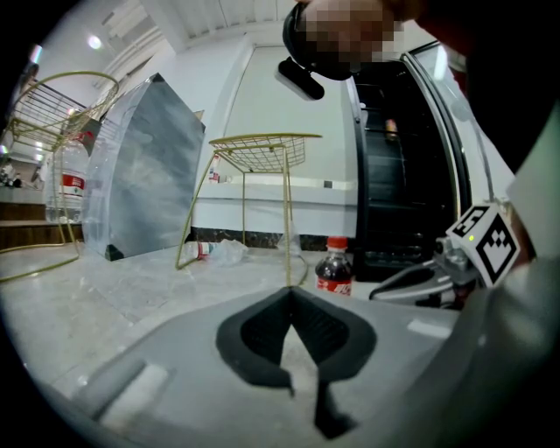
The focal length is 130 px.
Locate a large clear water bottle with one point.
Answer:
[69,179]

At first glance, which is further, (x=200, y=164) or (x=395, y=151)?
(x=200, y=164)

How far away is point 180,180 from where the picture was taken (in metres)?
0.64

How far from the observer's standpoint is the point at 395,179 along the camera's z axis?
0.59 metres

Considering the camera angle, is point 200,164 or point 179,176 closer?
point 179,176

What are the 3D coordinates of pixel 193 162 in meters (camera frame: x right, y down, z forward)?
(-0.603, -0.395, 0.733)

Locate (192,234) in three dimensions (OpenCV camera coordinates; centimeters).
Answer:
(-65.1, 8.9, 81.6)

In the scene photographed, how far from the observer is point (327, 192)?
0.78 metres

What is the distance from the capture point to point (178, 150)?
578 mm

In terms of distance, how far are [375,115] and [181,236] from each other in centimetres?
142.2

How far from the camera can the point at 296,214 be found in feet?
2.60

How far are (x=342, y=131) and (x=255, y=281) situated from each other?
1278 millimetres

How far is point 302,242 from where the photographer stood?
793mm

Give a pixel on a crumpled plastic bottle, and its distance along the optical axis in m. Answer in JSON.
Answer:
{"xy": [214, 251], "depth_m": 0.480}

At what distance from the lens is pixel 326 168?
97.4cm

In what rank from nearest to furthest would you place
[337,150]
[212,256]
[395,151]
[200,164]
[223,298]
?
[223,298] → [212,256] → [395,151] → [200,164] → [337,150]

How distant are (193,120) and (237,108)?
1.886ft

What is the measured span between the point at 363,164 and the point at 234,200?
72.5 centimetres

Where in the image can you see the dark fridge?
(398,202)

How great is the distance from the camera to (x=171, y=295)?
229mm

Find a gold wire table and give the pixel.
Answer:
(263, 153)
